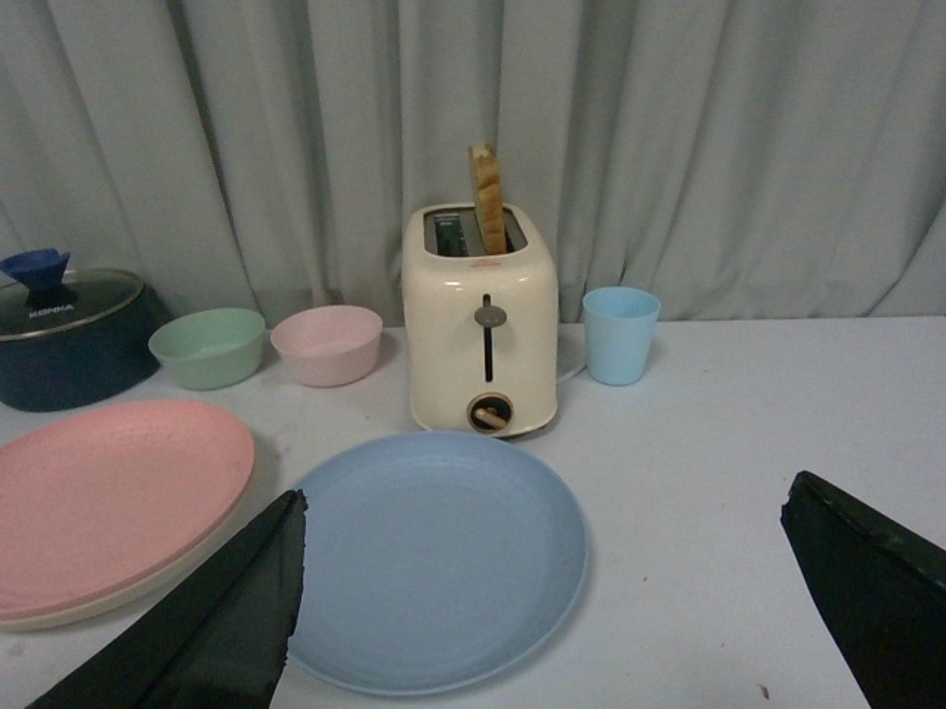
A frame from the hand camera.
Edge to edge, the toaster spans 5.0 inches.
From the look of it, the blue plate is 16.3 inches from the camera.
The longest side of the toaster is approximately 7.3 inches.
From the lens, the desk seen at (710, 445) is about 20.6 inches away.
